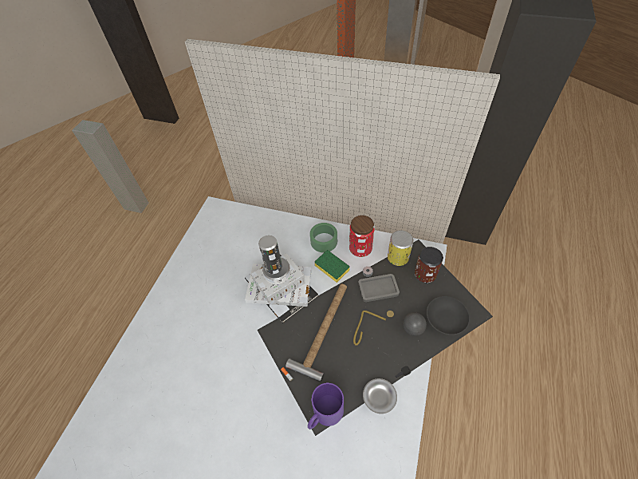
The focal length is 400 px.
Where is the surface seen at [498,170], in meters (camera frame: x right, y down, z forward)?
(0.891, -0.343, 1.990)

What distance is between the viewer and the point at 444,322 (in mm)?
1233

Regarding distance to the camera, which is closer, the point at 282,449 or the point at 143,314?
the point at 282,449

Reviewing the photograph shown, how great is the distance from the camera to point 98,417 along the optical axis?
3.664 ft

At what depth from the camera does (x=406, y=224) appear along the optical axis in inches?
65.42

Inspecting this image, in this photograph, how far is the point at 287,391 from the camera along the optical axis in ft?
3.729

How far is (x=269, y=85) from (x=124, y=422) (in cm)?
110.0

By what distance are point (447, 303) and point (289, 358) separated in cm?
52.3

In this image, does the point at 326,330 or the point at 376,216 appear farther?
the point at 376,216

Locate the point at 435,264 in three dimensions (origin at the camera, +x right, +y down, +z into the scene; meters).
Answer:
(0.358, 0.078, 1.235)

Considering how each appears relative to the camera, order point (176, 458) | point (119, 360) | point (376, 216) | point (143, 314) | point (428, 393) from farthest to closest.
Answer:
point (428, 393) → point (376, 216) → point (143, 314) → point (119, 360) → point (176, 458)

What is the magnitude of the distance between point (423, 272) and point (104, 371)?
3.348 feet

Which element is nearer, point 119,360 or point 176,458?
point 176,458

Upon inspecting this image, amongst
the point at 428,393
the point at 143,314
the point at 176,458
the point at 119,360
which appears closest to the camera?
the point at 176,458

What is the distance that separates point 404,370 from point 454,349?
1047 millimetres

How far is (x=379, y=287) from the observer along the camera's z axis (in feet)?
4.317

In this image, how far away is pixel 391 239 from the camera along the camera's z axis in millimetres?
1299

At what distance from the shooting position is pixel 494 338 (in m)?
2.098

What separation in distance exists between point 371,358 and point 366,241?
0.373 meters

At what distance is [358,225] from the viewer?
130.4cm

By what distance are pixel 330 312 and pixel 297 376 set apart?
0.701 ft

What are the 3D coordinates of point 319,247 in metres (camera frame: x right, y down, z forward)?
(0.001, 0.029, 1.398)

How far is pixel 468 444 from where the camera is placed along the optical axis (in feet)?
5.933
